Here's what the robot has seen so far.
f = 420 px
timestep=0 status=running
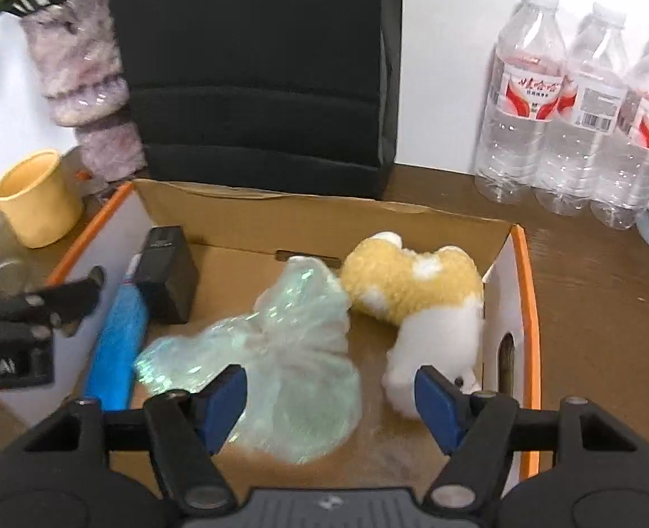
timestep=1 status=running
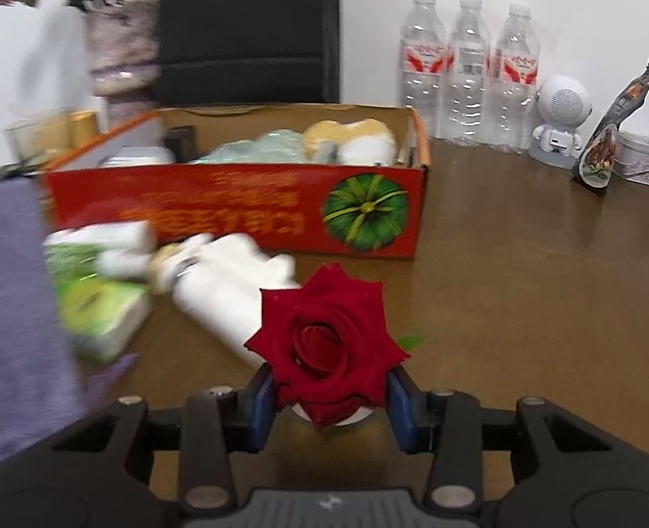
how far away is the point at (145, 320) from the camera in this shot 24.1 cm
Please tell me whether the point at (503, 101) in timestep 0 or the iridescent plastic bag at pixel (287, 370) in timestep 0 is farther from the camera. the point at (503, 101) in timestep 0
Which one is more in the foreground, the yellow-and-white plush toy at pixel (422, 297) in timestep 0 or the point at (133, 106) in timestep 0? the yellow-and-white plush toy at pixel (422, 297) in timestep 0
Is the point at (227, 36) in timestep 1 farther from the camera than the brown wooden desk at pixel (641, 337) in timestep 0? yes
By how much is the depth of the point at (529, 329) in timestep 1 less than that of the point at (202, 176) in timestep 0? 17.7 cm
